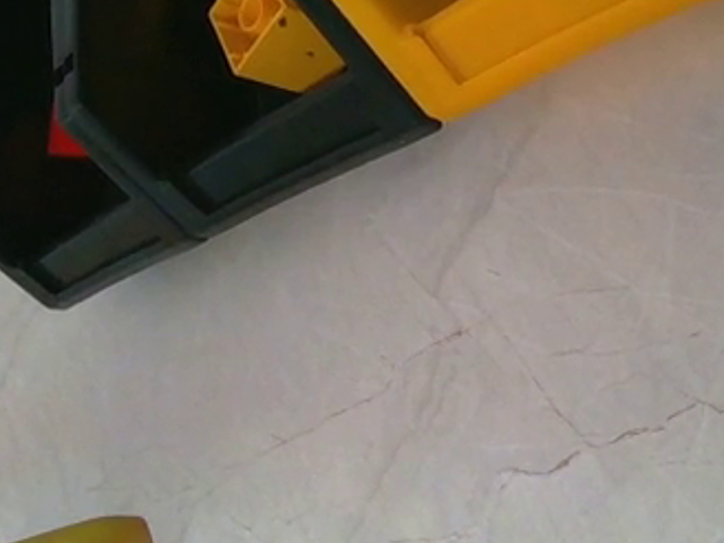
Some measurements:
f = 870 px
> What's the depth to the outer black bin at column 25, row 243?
410 mm
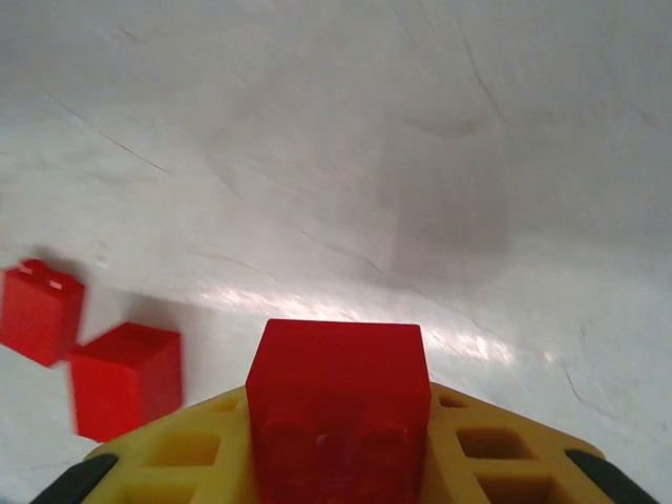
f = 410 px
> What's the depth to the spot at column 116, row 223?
176 mm
